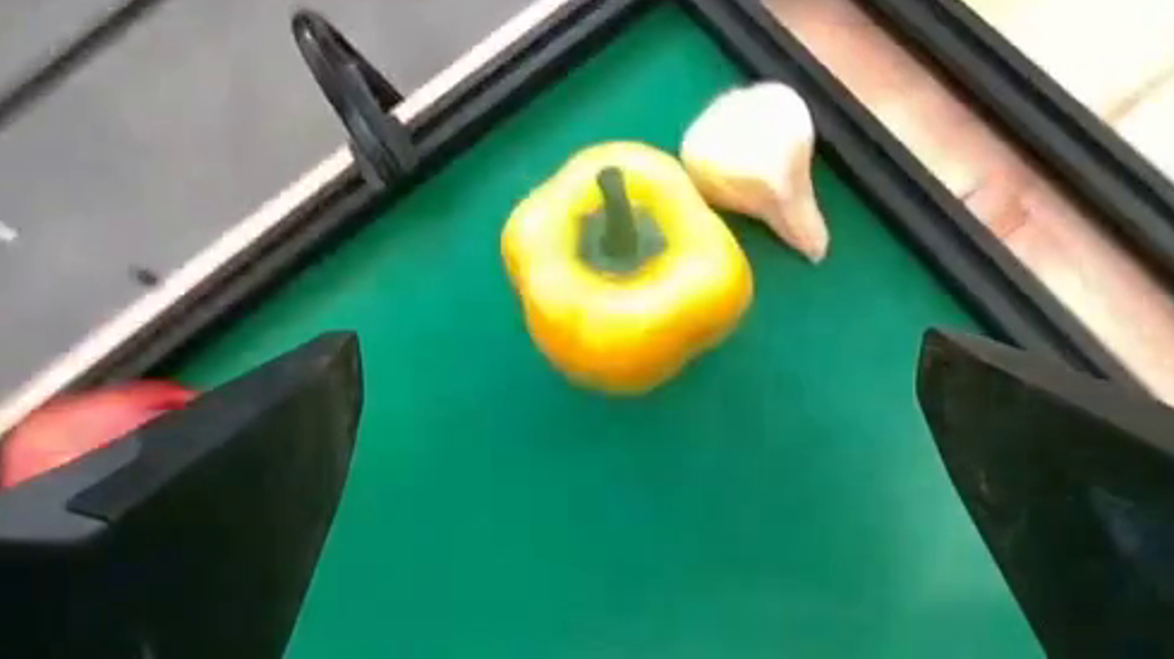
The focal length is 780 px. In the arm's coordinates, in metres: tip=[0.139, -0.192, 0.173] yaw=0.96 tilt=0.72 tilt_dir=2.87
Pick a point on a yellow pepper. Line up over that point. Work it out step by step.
Yellow pepper: pixel (628, 267)
Where the gripper would land: (756, 432)
Offset right in the picture ≈ -0.030 m
Offset up in the picture ≈ 0.045 m
Picture right, in the arm's axes = (cos(yaw), sin(yaw)) = (cos(0.96), sin(0.96)) = (0.574, 0.819)
Picture up, in the arm's axes = (-sin(yaw), cos(yaw)) = (-0.819, 0.574)
Move = offset right · picture right + offset up · picture up = -0.030 · (0.574, 0.819) + 0.045 · (-0.819, 0.574) = (-0.054, 0.001) m
Goal = tip + move = (0.139, -0.192) + (-0.054, 0.001) = (0.085, -0.191) m
Distance to move = √((-0.054)² + 0.001²) = 0.054 m
Lined up already (within 0.02 m)? 0.054 ≥ 0.02, so no
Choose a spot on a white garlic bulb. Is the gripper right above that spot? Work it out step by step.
White garlic bulb: pixel (760, 164)
Where the gripper would land: (756, 432)
Offset right in the picture ≈ 0.009 m
Offset up in the picture ≈ 0.090 m
Picture right, in the arm's axes = (cos(yaw), sin(yaw)) = (cos(0.96), sin(0.96)) = (0.574, 0.819)
Picture up, in the arm's axes = (-sin(yaw), cos(yaw)) = (-0.819, 0.574)
Move = offset right · picture right + offset up · picture up = 0.009 · (0.574, 0.819) + 0.090 · (-0.819, 0.574) = (-0.069, 0.059) m
Goal = tip + move = (0.139, -0.192) + (-0.069, 0.059) = (0.070, -0.133) m
Distance to move = √((-0.069)² + 0.059²) = 0.091 m
Lined up (within 0.02 m)? 0.091 ≥ 0.02, so no
